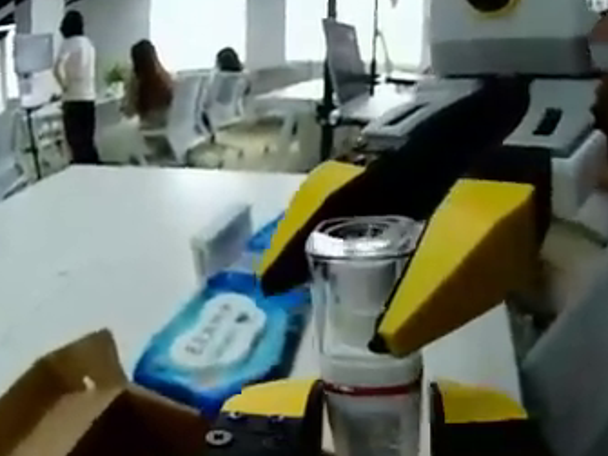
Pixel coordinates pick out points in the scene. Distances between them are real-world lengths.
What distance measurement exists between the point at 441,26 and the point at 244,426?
0.16 meters

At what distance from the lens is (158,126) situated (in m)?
2.35

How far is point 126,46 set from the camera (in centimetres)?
467.6

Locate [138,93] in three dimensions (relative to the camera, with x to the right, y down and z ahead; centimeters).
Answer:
(-114.2, -85.5, 229.8)

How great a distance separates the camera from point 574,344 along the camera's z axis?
0.848ft

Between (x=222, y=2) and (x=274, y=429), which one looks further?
(x=222, y=2)

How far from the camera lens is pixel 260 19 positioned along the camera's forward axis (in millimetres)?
4149

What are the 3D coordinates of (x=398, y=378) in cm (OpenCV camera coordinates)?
(2.3, 4.0, 9.3)

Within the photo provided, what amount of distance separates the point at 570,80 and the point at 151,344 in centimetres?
36.2

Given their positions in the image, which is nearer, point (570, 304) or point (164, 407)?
point (164, 407)

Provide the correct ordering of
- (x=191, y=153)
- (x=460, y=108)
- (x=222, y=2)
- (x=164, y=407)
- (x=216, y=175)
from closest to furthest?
(x=460, y=108), (x=164, y=407), (x=216, y=175), (x=191, y=153), (x=222, y=2)

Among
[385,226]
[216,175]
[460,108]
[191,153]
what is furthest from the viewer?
[191,153]

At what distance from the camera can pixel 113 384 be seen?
232mm

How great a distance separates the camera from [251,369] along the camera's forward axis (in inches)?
12.15

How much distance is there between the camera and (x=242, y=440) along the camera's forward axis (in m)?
0.08

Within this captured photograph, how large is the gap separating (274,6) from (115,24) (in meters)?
2.55

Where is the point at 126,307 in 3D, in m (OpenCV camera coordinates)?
(-0.219, 0.098, 0.425)

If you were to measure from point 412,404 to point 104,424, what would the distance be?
20.3cm

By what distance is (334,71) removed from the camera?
0.90 meters

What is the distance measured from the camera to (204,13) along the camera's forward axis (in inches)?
168.19

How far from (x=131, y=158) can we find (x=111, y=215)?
6.699 feet

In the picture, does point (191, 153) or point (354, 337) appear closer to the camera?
point (354, 337)

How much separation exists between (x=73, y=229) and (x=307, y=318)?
0.49 m
